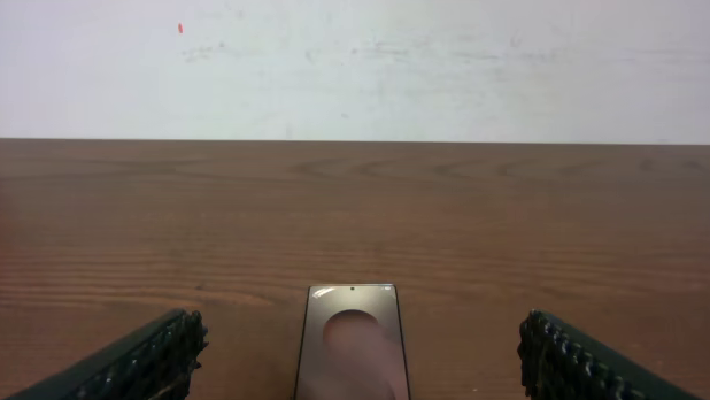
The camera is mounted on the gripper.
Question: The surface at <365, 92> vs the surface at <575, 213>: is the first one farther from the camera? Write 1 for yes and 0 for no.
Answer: 1

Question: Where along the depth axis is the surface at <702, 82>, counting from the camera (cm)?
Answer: ~61 cm

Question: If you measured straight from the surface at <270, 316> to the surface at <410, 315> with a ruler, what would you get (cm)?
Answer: ~12 cm

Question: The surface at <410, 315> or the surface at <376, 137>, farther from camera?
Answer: the surface at <376, 137>

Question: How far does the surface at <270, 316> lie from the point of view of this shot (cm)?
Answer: ~31 cm

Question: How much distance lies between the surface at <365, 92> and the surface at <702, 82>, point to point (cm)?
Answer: ~57 cm

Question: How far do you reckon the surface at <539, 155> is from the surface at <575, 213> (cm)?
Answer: ~17 cm

